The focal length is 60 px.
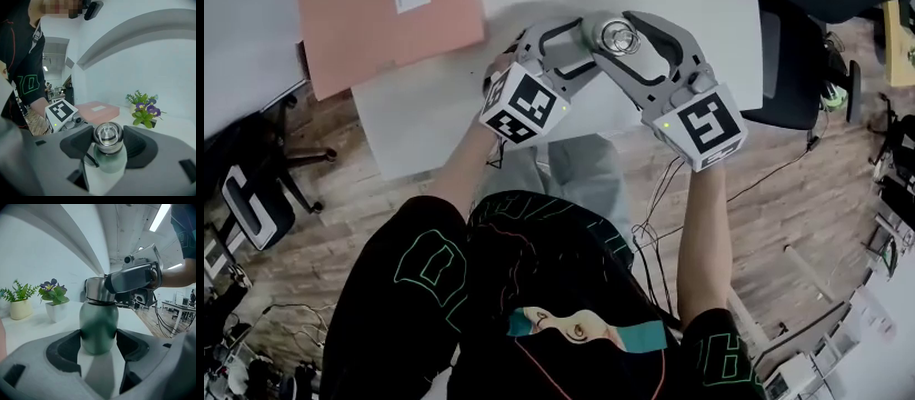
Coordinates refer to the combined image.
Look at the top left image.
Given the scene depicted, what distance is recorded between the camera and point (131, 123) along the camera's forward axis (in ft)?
0.90

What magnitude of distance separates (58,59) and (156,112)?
14.877 feet

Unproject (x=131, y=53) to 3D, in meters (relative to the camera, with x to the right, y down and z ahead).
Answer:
(0.274, -0.380, 0.363)

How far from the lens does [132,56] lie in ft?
1.20

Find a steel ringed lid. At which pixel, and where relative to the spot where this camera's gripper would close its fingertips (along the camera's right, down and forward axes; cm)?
[108,135], offset (0.4, 0.8, -2.5)

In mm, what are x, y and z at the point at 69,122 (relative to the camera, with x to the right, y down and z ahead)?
(-80, 66, 146)

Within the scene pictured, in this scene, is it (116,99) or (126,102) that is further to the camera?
(116,99)

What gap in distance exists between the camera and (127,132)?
7.1 cm

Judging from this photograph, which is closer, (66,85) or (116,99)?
(116,99)

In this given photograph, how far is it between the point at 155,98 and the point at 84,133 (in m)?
0.40

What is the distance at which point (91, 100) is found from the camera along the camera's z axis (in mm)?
1069

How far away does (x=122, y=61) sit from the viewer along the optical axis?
0.45 m

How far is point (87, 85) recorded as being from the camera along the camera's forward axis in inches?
43.72

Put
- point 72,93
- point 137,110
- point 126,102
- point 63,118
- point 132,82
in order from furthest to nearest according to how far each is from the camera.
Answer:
point 72,93, point 126,102, point 132,82, point 137,110, point 63,118

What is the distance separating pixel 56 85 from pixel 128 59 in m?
4.50

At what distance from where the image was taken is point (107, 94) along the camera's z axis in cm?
70.6

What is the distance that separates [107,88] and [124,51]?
43.4 centimetres
